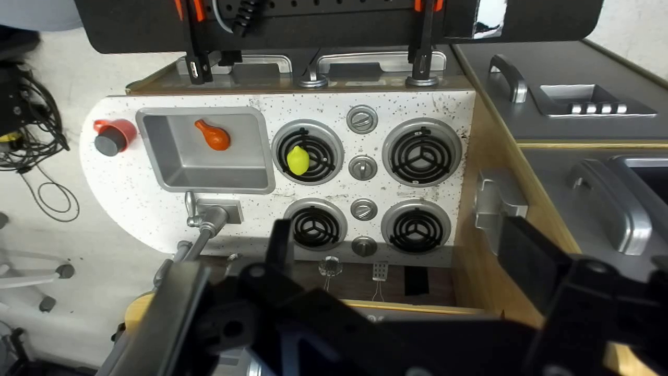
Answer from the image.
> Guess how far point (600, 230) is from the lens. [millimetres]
316 mm
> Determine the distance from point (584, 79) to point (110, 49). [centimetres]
66.2 cm
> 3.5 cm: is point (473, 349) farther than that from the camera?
yes
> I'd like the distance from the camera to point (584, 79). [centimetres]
56.9 cm
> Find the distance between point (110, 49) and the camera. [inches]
19.1 in
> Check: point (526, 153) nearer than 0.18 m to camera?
no
